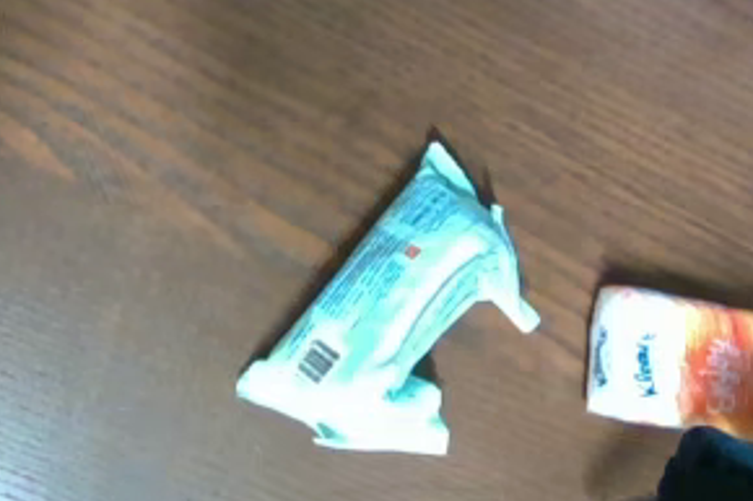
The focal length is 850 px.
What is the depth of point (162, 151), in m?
0.346
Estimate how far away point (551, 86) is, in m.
0.375
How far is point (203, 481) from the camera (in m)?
0.334
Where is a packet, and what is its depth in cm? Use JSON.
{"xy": [432, 263], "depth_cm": 31.5}
